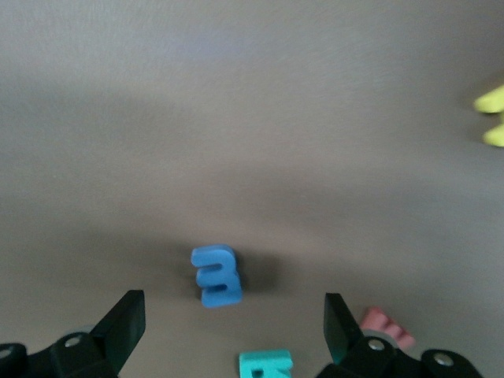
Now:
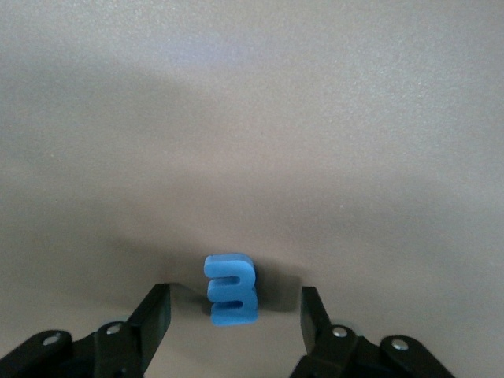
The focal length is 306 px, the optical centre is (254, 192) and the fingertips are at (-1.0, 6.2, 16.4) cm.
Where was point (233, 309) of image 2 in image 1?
[219, 291]
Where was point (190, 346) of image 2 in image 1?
[185, 324]
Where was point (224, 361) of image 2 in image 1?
[216, 336]
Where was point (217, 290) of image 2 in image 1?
[205, 276]
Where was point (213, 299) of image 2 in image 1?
[201, 285]
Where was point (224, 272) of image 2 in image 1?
[209, 260]
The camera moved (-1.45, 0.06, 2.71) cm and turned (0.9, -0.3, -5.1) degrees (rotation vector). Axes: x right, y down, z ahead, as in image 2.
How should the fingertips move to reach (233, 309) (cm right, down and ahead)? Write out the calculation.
Match in image 1: (219, 291)
Lens distortion: small
With the camera's turn undone = (219, 291) rotated by (-0.9, 0.3, 5.1) degrees = (212, 293)
Shift in x = 212 - 233 = -21 px
Pixels from centre = 212 - 254 = -42 px
Depth = (focal length × move right - pixels from centre × move ahead) / shift = (306 × (-1.45) - (-42) × 2.71) / (-21) = (-443.7 - (-113.82)) / (-21) = -329.88 / (-21) = 15.7 cm
Right of the camera = (x - centre x) × depth / focal length = (233 - 254) × 15.7 / 306 = -1.1 cm
Down from the camera = (y - centre y) × depth / focal length = (309 - 192) × 15.7 / 306 = 6.0 cm
Offset = (right, down, depth) - fingertips = (-1.1, 6.0, 15.7) - (-1.0, 6.2, 16.4) = (-0.1, -0.2, -0.7) cm
Between the fingers? yes
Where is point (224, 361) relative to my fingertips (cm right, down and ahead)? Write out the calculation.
Match in image 1: (216, 336)
Lens distortion: small
With the camera's turn undone = (216, 336) rotated by (-0.9, 0.3, 5.1) degrees = (204, 338)
Shift in y = 338 - 361 = -23 px
Pixels from centre = 338 - 192 = 146 px
Depth = (focal length × move down - pixels from centre × move ahead) / shift = (306 × 0.06 - 146 × 2.71) / (-23) = (18.36 - 395.66) / (-23) = -377.3 / (-23) = 16.4 cm
Right of the camera = (x - centre x) × depth / focal length = (224 - 254) × 16.4 / 306 = -1.6 cm
Down from the camera = (y - centre y) × depth / focal length = (361 - 192) × 16.4 / 306 = 9.1 cm
Offset = (right, down, depth) - fingertips = (-1.6, 9.1, 16.4) - (-1.0, 6.2, 16.4) = (-0.6, 2.9, 0.0) cm
Between the fingers? no
